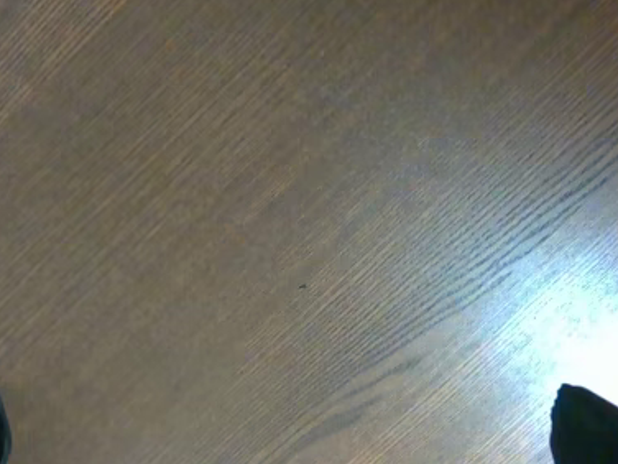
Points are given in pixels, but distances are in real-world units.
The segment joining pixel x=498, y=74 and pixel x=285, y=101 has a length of 13 cm.
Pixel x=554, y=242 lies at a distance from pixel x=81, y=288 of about 29 cm.
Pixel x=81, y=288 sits 31 cm from the camera.
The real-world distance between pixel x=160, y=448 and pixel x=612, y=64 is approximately 36 cm.
